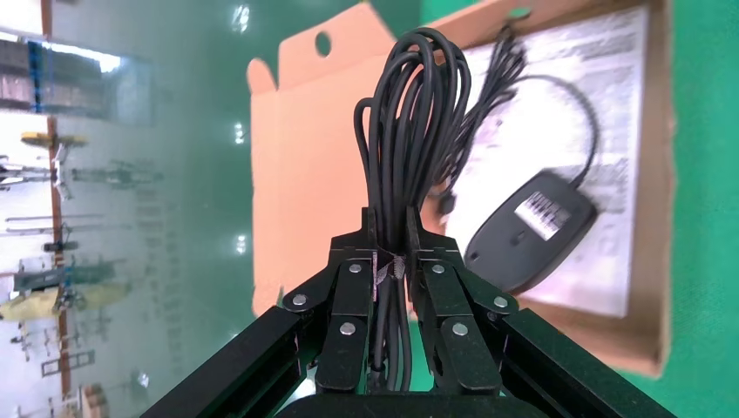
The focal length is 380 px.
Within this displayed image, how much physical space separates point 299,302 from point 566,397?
7.1cm

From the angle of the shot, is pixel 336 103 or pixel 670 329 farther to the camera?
pixel 336 103

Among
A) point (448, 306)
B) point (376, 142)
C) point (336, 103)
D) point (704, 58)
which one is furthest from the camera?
point (336, 103)

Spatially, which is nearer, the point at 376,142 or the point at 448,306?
the point at 448,306

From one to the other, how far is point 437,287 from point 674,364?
23.6 cm

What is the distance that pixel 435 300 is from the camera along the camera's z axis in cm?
10.7

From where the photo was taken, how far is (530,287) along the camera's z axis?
282mm

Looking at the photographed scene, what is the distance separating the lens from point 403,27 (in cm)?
36.4

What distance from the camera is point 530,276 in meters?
0.28

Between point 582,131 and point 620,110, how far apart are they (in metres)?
0.03

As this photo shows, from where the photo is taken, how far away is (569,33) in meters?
0.26

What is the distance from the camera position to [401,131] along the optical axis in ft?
0.50

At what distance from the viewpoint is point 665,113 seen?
0.23m

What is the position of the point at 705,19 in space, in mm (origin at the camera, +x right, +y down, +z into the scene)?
(198, -115, 223)

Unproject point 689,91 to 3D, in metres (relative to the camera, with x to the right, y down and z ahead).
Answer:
(0.193, -0.074, 0.227)

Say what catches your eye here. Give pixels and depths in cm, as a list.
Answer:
- mouse (531, 228): 27.5 cm

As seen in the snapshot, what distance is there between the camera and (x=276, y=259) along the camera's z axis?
44.0cm

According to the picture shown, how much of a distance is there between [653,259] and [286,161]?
338 millimetres
